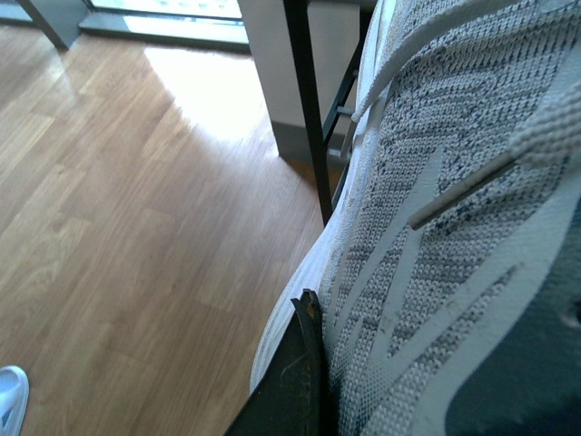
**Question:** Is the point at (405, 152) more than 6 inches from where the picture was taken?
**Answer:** Nope

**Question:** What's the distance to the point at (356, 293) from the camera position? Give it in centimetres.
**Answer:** That's 7.8 centimetres.

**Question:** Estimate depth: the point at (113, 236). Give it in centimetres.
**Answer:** It's 81.2 centimetres away.

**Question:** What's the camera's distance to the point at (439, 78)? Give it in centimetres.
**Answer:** The point at (439, 78) sits about 8.4 centimetres away.

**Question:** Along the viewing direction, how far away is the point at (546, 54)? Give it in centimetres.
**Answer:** Approximately 6.9 centimetres.

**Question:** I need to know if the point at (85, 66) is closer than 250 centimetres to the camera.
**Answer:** Yep

